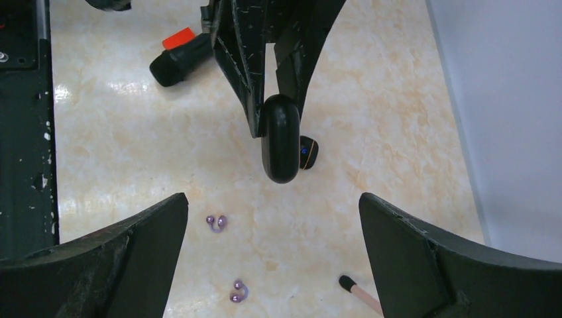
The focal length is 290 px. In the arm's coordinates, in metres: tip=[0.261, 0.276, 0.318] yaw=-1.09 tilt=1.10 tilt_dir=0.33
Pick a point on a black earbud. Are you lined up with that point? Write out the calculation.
Black earbud: pixel (309, 145)
Spot straight below the gripper: (219, 213)
Error right in the image ≈ 0.136 m
Error up in the image ≈ 0.109 m
Image right, in the arm's axes = (cos(yaw), sin(yaw)) = (cos(-1.09), sin(-1.09)) = (0.462, -0.887)
Image up, in the arm's axes = (-sin(yaw), cos(yaw)) = (0.887, 0.462)
Move = error right · image right + error up · image up = 0.136 · (0.462, -0.887) + 0.109 · (0.887, 0.462) = (0.160, -0.070) m
New position = tip + move = (0.261, 0.276) + (0.160, -0.070) = (0.421, 0.206) m
Length of the move = √(0.160² + (-0.070)²) = 0.175 m
Lined up (within 0.02 m)? 0.175 ≥ 0.02, so no
